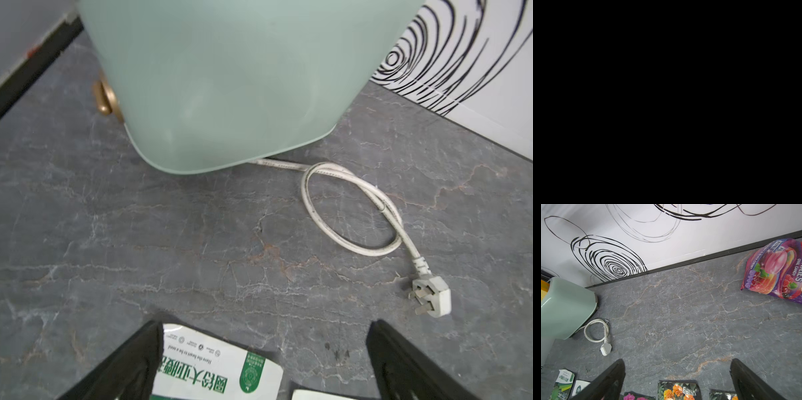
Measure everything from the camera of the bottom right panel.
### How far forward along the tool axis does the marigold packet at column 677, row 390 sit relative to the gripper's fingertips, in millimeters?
roughly 81mm

